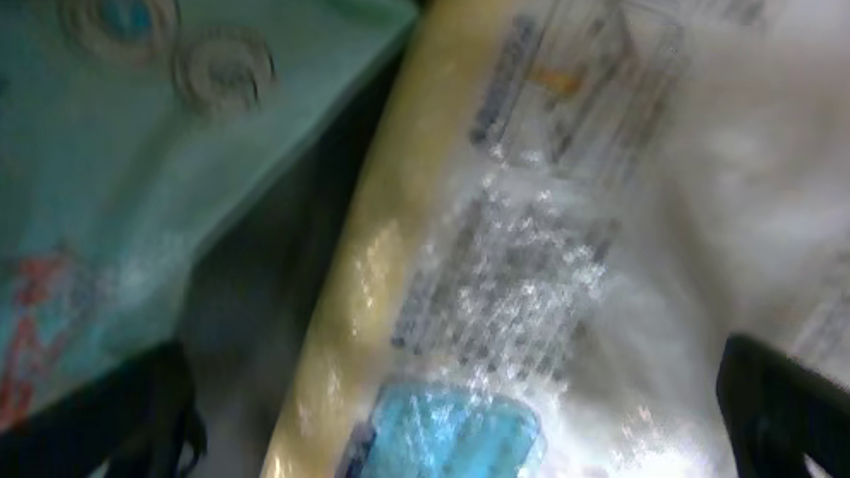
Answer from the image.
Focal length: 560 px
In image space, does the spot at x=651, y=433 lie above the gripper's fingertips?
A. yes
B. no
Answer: B
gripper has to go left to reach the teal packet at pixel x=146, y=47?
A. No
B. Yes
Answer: B
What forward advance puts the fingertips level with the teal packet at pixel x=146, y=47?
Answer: 15 mm
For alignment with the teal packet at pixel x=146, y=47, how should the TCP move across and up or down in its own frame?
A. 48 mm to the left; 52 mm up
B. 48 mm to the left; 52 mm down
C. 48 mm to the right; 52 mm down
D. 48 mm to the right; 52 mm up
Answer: A
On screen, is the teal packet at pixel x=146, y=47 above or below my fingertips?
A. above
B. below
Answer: A
